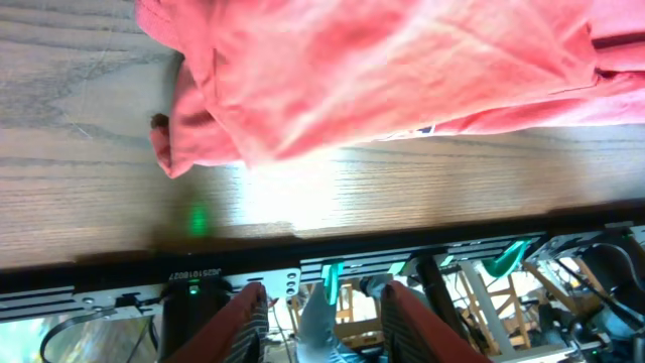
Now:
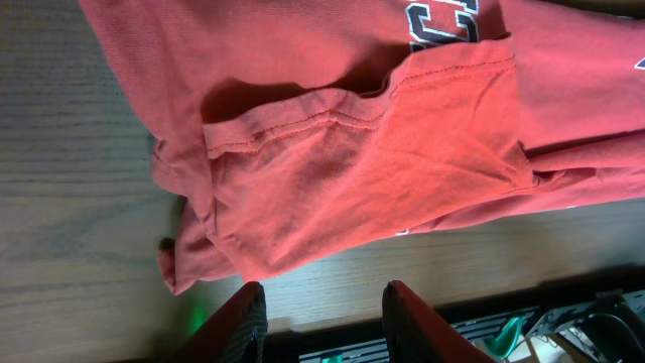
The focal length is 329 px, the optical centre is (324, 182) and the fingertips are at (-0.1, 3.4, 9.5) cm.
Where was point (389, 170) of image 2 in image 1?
[425, 47]
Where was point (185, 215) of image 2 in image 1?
[181, 80]
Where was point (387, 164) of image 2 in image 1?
[424, 38]
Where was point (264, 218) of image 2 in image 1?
[273, 91]
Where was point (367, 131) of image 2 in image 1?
out of view
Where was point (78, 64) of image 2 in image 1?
out of view
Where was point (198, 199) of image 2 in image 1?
[195, 53]
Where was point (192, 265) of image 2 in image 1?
[190, 143]
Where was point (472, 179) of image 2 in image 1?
[519, 71]
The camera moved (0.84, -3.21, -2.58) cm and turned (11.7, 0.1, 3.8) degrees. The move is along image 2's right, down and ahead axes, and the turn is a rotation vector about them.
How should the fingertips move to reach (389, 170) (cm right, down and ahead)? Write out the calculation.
Same point in image 1: (425, 47)
Lens distortion: small
Without the rotation = (425, 47) rotated by (-11.7, -0.1, -3.8) degrees = (412, 115)
Shift in y = 115 - 170 = -55 px
Pixels from centre = 115 - 182 = -67 px
Depth = (focal length * move down - pixels from centre * move ahead) / shift = (329 * (-3.21) - (-67) * (-2.58)) / (-55) = (-1056.09 - 172.86) / (-55) = -1228.95 / (-55) = 22.3 cm
Right of the camera = (x - centre x) * depth / focal length = (389 - 324) * 22.3 / 329 = 4.4 cm
Down from the camera = (y - centre y) * depth / focal length = (170 - 182) * 22.3 / 329 = -0.8 cm
Offset = (right, down, depth) - fingertips = (4.4, -0.8, 22.3) - (-0.1, 3.4, 9.5) = (4.5, -4.2, 12.8) cm
Would the fingertips close on that exact spot? no
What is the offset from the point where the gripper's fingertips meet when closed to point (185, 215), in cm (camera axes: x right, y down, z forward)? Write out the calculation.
Same point in image 1: (181, 80)
Lens distortion: small
Without the rotation = (181, 80) rotated by (-11.7, -0.1, -3.8) degrees = (182, 159)
Shift in y = 159 - 215 = -56 px
Pixels from centre = 159 - 182 = -23 px
Depth = (focal length * move down - pixels from centre * move ahead) / shift = (329 * (-3.21) - (-23) * (-2.58)) / (-56) = (-1056.09 - 59.34) / (-56) = -1115.43 / (-56) = 19.9 cm
Right of the camera = (x - centre x) * depth / focal length = (185 - 324) * 19.9 / 329 = -8.4 cm
Down from the camera = (y - centre y) * depth / focal length = (215 - 182) * 19.9 / 329 = 2.0 cm
Offset = (right, down, depth) - fingertips = (-8.4, 2.0, 19.9) - (-0.1, 3.4, 9.5) = (-8.3, -1.4, 10.4) cm
Would the fingertips close on that exact spot? no
